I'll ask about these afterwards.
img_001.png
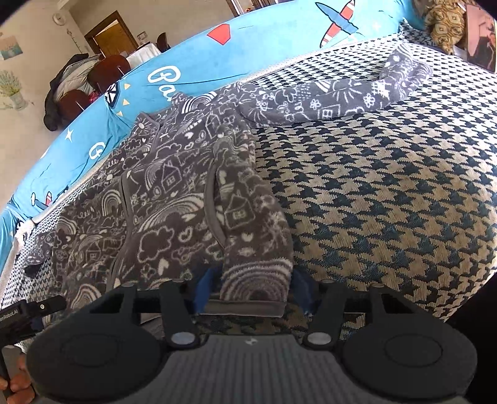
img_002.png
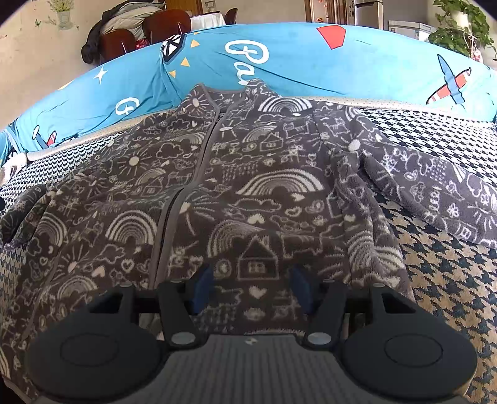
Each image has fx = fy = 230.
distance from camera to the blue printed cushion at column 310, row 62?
36.9 centimeters
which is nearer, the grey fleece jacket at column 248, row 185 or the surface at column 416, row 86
the grey fleece jacket at column 248, row 185
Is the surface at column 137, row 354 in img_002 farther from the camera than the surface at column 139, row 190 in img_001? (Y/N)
N
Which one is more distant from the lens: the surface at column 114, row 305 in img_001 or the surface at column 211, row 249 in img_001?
the surface at column 211, row 249 in img_001
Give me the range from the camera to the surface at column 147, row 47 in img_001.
149.5 centimeters
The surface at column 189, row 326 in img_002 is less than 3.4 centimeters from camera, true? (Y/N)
N
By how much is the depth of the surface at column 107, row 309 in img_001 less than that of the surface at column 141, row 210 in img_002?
13.8 centimeters
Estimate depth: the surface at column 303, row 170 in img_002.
24.0 centimeters
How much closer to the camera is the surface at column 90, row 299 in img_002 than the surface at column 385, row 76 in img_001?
8.2 centimeters
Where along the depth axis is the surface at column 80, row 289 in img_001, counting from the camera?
21.1 centimeters
